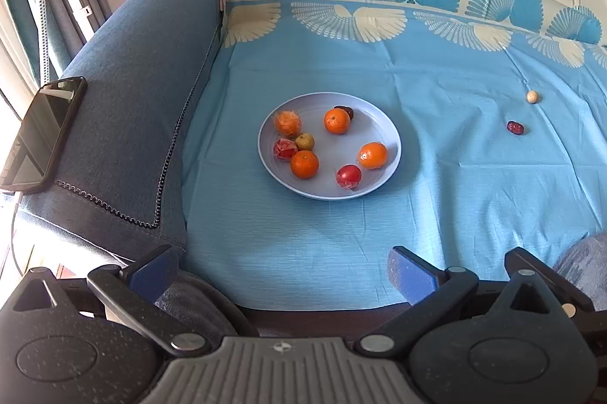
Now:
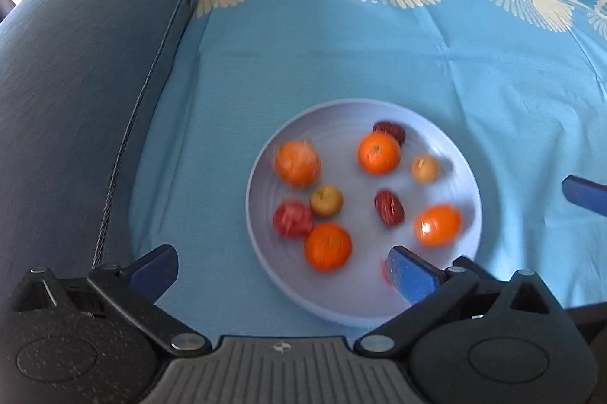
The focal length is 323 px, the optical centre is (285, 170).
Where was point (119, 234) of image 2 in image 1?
[177, 159]
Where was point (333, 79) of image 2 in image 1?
[314, 85]
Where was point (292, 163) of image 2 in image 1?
[285, 120]
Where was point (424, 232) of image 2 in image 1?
[363, 158]
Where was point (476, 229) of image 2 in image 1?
[398, 157]
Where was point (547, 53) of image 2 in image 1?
[477, 66]
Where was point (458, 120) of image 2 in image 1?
[395, 106]
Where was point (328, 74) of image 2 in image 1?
[311, 82]
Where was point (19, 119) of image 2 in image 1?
[133, 78]
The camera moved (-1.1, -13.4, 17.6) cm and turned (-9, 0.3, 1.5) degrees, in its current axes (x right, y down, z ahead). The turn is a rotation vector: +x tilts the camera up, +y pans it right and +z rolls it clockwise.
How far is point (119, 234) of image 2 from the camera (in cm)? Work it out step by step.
In image 1: (177, 159)
Lens distortion: too large to triangulate
Depth by eye ≈ 24.8 cm
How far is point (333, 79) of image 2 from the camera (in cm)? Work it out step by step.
In image 1: (314, 85)
Lens distortion: small
Without the rotation = (314, 85) rotated by (9, -0.3, -1.5) degrees = (311, 27)
Shift in y = 27 − 79 = -52 px
Pixels from centre = 27 − 170 = -143 px
Depth = (focal length × move down − pixels from centre × move ahead) / shift = (323 × (-13.4) − (-143) × 17.6) / (-52) = (-4328.2 − (-2516.8)) / (-52) = -1811.4 / (-52) = 34.8 cm
